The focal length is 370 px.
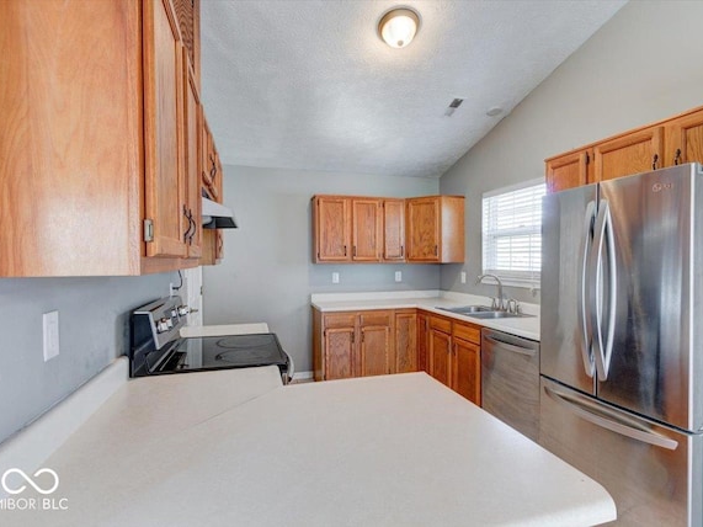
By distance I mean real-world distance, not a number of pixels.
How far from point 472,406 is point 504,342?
1.45 meters

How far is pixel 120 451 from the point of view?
895mm

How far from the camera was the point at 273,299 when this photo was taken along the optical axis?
13.1ft

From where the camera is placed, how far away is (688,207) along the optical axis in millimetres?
1349

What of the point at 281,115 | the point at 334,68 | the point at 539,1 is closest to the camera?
the point at 539,1

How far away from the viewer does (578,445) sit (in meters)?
1.78

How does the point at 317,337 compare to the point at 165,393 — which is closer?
the point at 165,393

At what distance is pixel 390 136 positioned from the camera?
3465 mm

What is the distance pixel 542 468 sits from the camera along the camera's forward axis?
0.78 m

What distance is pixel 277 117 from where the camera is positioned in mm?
3148

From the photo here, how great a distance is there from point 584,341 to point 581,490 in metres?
1.23

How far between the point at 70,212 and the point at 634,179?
6.39ft

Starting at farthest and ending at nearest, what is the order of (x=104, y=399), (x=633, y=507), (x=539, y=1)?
1. (x=539, y=1)
2. (x=633, y=507)
3. (x=104, y=399)

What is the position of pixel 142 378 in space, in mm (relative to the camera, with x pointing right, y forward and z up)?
(-829, 1488, -457)

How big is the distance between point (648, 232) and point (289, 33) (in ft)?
7.49

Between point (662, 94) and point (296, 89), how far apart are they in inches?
93.5

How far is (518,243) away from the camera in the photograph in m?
3.16

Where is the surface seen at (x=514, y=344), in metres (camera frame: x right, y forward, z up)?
(1.05, 2.31, -0.52)

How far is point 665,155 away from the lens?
1.66 metres

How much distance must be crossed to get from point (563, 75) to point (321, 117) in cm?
190

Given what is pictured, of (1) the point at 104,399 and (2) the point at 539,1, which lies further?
(2) the point at 539,1

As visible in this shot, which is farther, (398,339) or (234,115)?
(398,339)

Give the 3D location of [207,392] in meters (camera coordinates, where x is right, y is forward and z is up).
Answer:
(-0.51, 1.32, -0.46)
